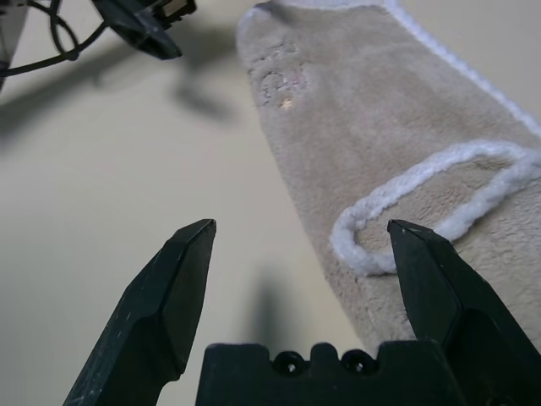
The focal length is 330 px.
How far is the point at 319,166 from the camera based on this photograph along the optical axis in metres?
0.182

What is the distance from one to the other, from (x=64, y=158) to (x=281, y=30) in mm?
188

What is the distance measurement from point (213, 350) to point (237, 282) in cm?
9.1

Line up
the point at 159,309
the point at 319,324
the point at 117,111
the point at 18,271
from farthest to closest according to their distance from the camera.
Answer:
the point at 117,111 → the point at 18,271 → the point at 319,324 → the point at 159,309

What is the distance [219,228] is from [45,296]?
3.84 inches

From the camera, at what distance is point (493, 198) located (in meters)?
0.147

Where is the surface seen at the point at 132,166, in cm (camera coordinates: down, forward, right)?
(-2.6, 22.2, -9.0)

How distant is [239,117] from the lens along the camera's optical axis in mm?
232

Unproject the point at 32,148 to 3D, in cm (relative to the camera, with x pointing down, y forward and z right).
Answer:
(-4.5, 26.0, -18.4)

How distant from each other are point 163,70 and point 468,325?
0.971 feet

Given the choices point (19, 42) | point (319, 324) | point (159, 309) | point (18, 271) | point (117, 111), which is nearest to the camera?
point (159, 309)

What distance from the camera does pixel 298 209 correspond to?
0.570ft

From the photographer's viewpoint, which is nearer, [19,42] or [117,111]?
[117,111]

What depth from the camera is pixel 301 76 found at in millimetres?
229

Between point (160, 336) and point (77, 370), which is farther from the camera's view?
point (77, 370)

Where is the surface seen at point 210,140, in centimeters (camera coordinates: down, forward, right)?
(-4.3, 22.2, -3.7)

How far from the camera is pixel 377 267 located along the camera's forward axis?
143mm

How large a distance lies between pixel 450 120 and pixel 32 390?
0.245 meters

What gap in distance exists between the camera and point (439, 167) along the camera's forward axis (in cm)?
16.6

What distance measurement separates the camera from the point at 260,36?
251mm

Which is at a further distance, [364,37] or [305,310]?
[364,37]

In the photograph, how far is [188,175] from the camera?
20.6 cm

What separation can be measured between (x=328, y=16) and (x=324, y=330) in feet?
0.798
